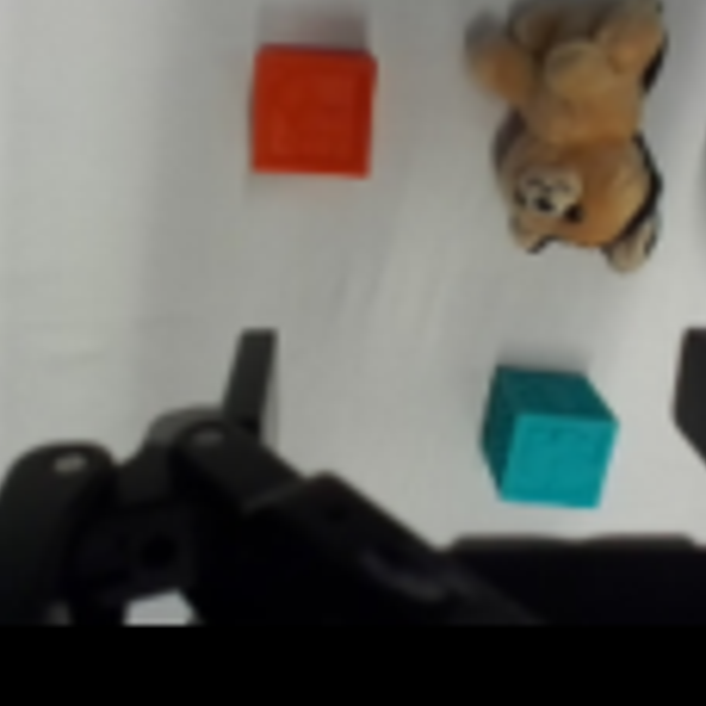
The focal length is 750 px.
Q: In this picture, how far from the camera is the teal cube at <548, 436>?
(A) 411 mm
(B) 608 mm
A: (A)
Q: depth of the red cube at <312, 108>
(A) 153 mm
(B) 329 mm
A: (B)
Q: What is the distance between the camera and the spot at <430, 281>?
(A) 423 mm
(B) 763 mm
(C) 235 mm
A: (A)
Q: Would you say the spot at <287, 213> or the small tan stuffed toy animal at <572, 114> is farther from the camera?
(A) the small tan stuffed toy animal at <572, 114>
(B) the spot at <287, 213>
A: (B)
